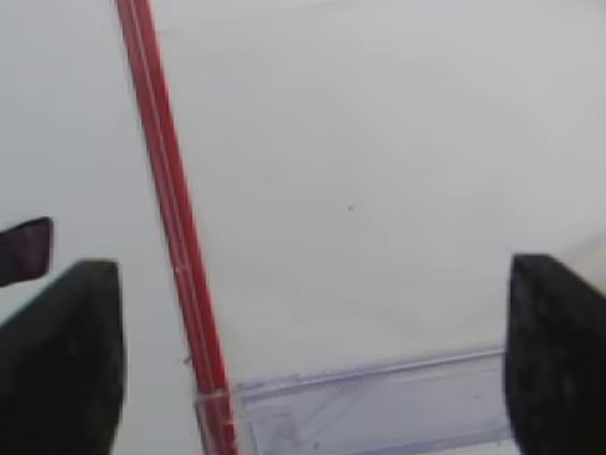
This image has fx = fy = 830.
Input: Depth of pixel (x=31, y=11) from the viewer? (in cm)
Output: 26.5
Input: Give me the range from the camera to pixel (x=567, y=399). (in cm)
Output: 10.0
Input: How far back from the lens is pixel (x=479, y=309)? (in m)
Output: 0.297
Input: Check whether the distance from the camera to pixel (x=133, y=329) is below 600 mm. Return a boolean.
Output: true
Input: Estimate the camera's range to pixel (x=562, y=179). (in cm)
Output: 28.2
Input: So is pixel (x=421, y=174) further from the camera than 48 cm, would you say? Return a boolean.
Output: false
